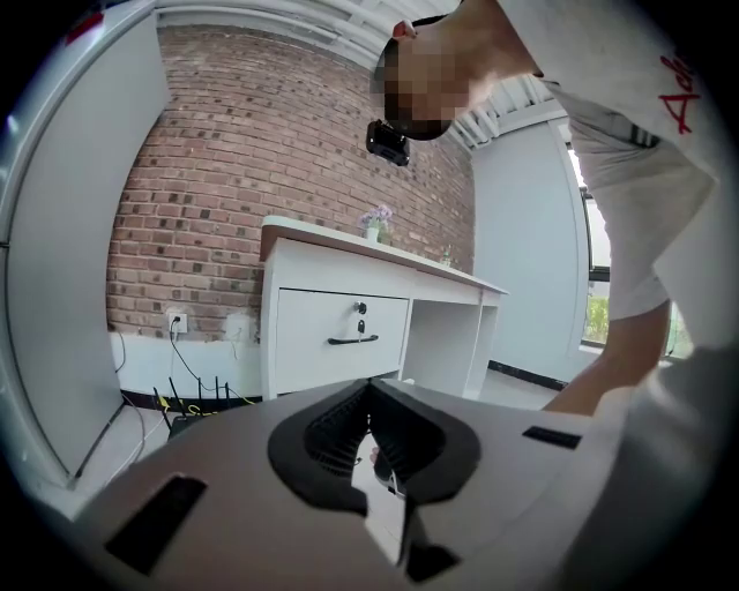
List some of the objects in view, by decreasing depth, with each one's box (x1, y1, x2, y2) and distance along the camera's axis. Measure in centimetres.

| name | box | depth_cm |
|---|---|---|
| white desk | [261, 216, 507, 398] | 31.7 |
| white cabinet | [275, 289, 409, 394] | 30.8 |

